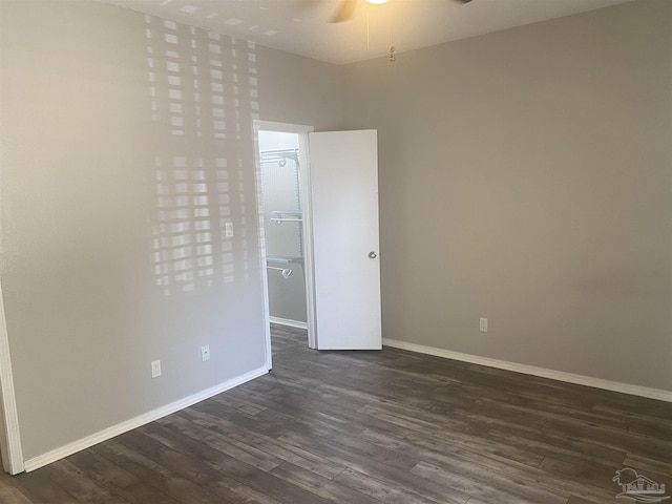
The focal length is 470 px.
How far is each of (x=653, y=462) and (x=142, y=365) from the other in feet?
10.3

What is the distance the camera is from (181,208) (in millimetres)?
3391

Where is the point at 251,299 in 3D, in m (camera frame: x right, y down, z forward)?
(-0.71, 0.40, 3.96)

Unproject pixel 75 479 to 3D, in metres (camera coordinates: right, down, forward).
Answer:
(-1.44, 1.26, 2.62)

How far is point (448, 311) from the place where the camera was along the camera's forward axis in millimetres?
4309

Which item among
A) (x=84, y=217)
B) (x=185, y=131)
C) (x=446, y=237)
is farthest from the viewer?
(x=446, y=237)

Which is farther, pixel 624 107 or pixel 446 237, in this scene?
pixel 446 237

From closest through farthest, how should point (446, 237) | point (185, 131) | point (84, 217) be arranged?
point (84, 217) < point (185, 131) < point (446, 237)

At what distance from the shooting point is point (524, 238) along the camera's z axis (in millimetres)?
3805

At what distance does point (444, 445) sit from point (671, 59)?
288 centimetres

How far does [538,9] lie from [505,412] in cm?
278

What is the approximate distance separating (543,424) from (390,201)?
7.72ft

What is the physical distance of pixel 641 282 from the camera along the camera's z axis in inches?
131

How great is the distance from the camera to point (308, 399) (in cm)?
354

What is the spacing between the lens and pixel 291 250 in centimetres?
538

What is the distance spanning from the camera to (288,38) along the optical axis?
374 centimetres

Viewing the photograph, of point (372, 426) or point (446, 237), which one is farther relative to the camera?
point (446, 237)

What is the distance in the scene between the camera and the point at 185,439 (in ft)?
9.89

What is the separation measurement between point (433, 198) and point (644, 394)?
2.19 metres

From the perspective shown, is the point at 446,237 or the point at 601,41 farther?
the point at 446,237

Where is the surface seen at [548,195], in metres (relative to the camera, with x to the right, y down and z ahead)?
(1.64, -0.43, 3.65)

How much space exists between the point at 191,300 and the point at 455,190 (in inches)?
93.5

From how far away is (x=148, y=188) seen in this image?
126 inches
